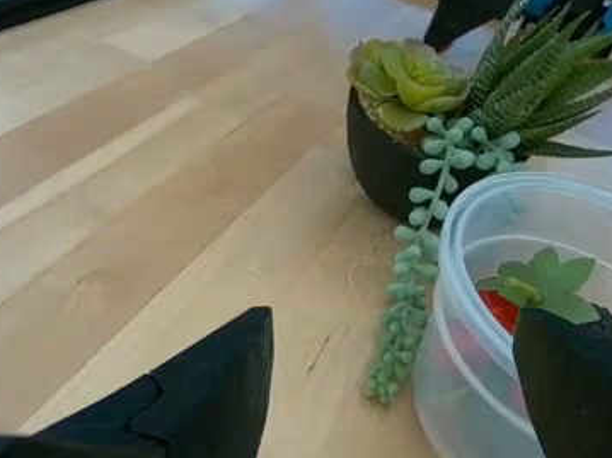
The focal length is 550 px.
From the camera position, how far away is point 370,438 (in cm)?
21.2

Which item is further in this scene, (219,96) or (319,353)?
(219,96)

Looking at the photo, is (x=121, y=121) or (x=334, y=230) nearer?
(x=334, y=230)

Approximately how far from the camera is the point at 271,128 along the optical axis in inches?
14.40

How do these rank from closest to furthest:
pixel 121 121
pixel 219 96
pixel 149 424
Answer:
pixel 149 424
pixel 121 121
pixel 219 96

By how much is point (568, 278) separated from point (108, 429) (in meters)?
0.172

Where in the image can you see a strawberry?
(505, 309)

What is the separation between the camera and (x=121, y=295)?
246mm

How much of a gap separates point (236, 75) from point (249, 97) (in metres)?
0.033

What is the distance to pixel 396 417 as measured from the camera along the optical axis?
0.723ft

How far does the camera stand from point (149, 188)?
0.303 metres

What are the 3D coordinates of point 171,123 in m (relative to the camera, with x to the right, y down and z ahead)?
(-0.084, -0.066, 0.352)

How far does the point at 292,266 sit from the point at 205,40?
253 millimetres

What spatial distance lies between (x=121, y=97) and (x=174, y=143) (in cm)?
6.1

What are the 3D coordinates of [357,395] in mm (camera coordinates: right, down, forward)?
(21, 69, 225)

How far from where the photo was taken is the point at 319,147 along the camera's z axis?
357 mm

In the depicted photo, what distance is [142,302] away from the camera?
0.803ft

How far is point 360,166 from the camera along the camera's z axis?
0.980 feet
